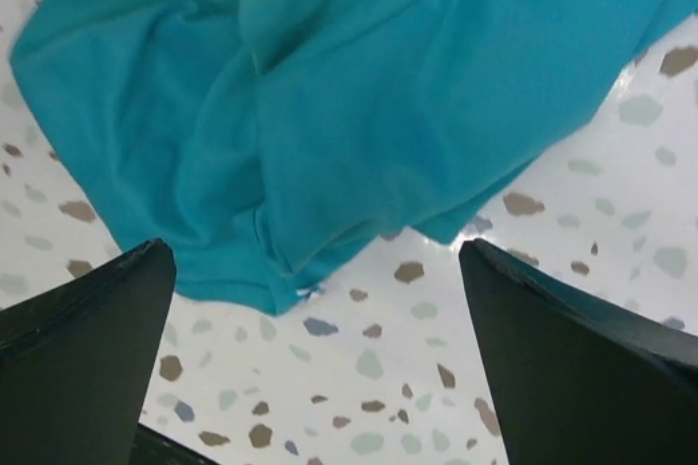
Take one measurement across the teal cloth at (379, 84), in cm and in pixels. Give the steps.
True span ≈ 27.2 cm
Opposite edges: (19, 84), (611, 84)
Span in the image = 611 − 19 = 592 px
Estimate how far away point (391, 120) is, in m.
0.208
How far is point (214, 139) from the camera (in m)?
0.242
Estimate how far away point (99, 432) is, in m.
0.100
